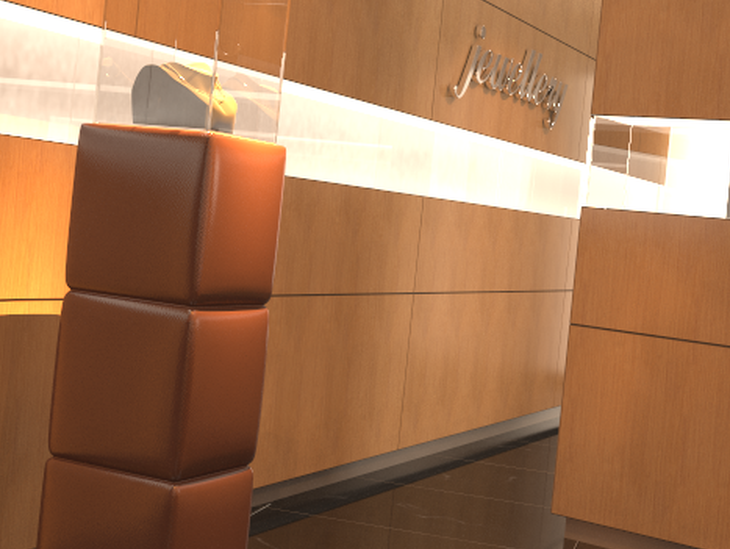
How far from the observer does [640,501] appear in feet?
19.4

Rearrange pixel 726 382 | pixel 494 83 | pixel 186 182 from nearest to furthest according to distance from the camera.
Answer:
pixel 186 182
pixel 726 382
pixel 494 83

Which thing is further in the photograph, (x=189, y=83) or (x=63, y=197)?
(x=63, y=197)

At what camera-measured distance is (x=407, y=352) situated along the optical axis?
7.36m

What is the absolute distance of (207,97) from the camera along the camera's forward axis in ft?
12.6

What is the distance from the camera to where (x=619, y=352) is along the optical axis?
5.99m

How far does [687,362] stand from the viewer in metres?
5.82

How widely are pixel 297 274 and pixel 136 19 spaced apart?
232cm

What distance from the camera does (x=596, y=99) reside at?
607cm

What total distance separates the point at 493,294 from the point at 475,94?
1.32 meters

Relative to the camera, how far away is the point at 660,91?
5.90 meters

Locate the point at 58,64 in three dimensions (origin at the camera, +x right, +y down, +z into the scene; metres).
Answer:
(-0.99, -0.68, 4.43)

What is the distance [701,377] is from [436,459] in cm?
237

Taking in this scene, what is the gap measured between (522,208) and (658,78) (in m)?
2.99

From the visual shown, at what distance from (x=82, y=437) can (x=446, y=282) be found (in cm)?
403

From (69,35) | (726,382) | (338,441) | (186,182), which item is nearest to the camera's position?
(186,182)

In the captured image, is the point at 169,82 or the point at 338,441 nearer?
the point at 169,82

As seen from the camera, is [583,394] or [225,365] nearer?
[225,365]

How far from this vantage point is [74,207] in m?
3.99

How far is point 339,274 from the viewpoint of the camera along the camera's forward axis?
21.3ft

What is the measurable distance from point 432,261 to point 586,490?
6.17 ft

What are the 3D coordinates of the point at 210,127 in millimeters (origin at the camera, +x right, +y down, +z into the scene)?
(-432, -410, 3837)

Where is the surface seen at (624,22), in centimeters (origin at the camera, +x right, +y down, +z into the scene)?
(112, -109, 600)
